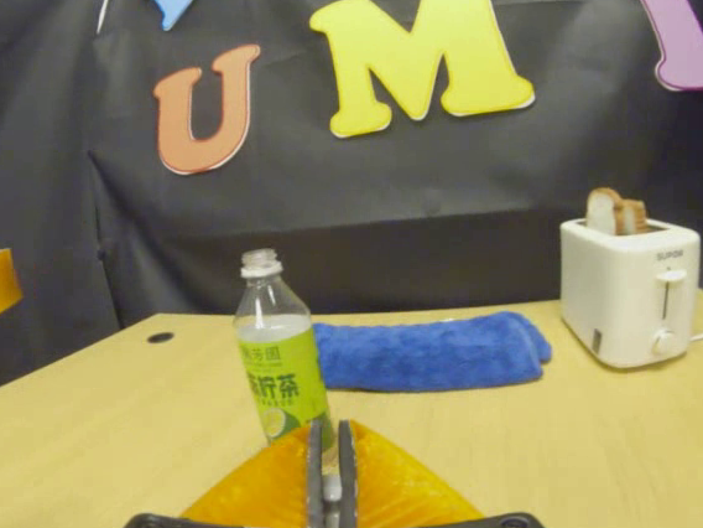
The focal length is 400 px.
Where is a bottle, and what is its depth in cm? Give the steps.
Location: (272, 311)
Opposite edges: (242, 357), (313, 343)
Span in the image = √((313 - 242)² + (357 - 343)²) = 72 px
Actual span ≈ 5.3 cm
Distance = focal length · actual span / span in the image = 400 · 5.3 / 72 = 29.4 cm
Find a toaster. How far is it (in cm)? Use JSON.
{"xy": [630, 274], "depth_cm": 31.7}
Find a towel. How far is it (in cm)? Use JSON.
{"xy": [482, 352], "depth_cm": 44.4}
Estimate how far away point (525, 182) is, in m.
0.545
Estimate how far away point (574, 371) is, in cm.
37.3
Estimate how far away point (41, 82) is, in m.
0.833
